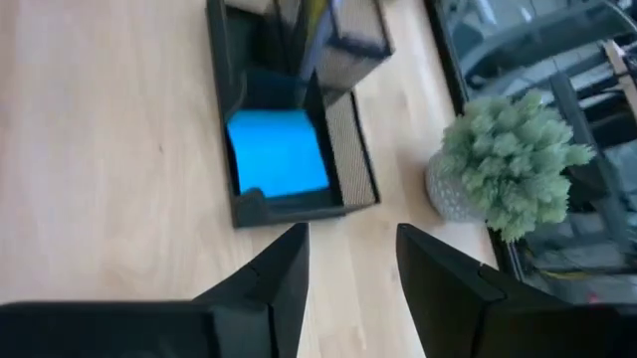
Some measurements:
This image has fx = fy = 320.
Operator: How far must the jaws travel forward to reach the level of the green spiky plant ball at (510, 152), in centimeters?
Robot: around 17.9 cm
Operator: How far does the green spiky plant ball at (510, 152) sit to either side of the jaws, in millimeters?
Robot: right: 158 mm
